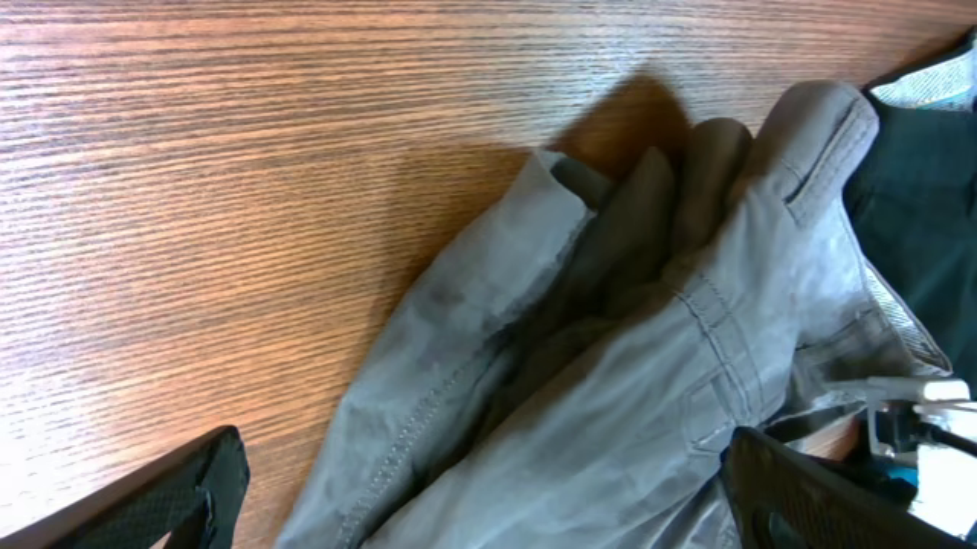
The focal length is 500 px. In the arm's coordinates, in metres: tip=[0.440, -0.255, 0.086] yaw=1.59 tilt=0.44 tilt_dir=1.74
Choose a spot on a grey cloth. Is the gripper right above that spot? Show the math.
Grey cloth: at (557, 421)
Going straight down, the gripper lands at: (372, 275)
Gap right in the image ≈ 0.045 m
Gap up in the image ≈ -0.039 m
Image right, in the arm's axes = (cos(yaw), sin(yaw)) = (cos(1.59), sin(1.59)) = (-0.019, 1.000)
Image up, in the arm's axes = (-sin(yaw), cos(yaw)) = (-1.000, -0.019)
Move = gap right * image right + gap up * image up = 0.045 * (-0.019, 1.000) + (-0.039) * (-1.000, -0.019) = (0.038, 0.046) m
Goal = tip + move = (0.440, -0.255) + (0.038, 0.046) = (0.478, -0.209) m
Distance to move = sqrt(0.038^2 + 0.046^2) = 0.060 m
Lined up (within 0.02 m)? 0.060 >= 0.02, so no
